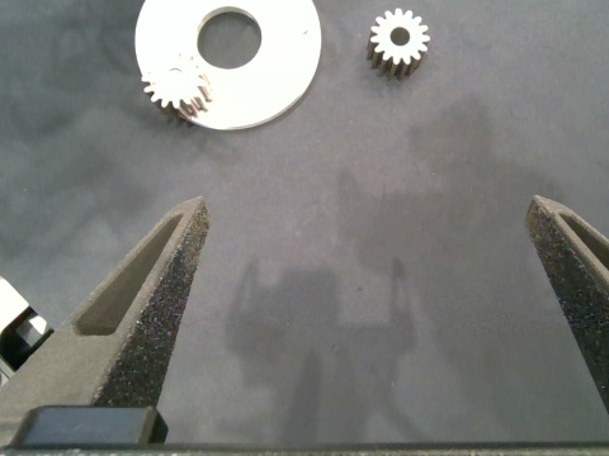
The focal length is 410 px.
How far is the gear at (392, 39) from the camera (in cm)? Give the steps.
True span ≈ 4.2 cm
Opposite edges: (371, 28), (423, 57)
Apparent span = √((423 - 371)² + (57 - 28)²) = 60 px
Depth = focal length · true span / apparent span = 410 · 4.2 / 60 = 28.7 cm
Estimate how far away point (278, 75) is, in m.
0.304
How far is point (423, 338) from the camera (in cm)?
29.8
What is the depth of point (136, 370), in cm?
8.0
